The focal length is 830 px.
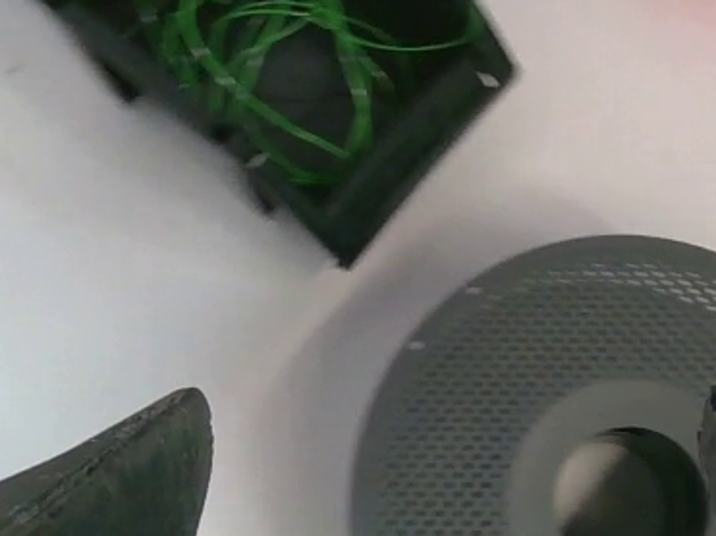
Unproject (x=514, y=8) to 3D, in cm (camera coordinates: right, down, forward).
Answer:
(8.0, -13.1, 41.7)

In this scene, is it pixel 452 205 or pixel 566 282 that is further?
pixel 452 205

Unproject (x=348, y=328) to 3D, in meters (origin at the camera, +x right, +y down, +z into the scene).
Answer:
(-0.003, 0.028, 0.376)

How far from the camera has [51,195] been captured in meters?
0.411

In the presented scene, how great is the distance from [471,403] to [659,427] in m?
0.068

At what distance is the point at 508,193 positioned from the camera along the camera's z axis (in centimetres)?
38.8

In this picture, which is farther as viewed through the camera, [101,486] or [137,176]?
[137,176]

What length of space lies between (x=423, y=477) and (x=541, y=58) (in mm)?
223

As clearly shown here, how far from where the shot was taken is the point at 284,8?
392 millimetres

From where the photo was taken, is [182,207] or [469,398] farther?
[182,207]

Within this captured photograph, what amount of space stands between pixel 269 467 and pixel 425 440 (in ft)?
0.312

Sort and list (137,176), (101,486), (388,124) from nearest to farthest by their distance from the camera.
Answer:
(101,486), (388,124), (137,176)

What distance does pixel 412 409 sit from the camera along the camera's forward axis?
11.75 inches

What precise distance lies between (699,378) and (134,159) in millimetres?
276

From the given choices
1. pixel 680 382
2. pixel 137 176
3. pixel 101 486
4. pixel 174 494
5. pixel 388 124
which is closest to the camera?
pixel 101 486

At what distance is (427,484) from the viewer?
290mm

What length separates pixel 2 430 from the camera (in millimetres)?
379

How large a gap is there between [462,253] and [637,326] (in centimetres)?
10.5

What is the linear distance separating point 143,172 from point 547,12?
0.697ft

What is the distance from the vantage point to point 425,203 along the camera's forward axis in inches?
15.38

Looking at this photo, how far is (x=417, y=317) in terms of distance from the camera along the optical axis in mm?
374

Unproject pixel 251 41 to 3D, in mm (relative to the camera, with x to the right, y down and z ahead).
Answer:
(-46, -103, 391)

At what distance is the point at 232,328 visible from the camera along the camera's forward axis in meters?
0.382
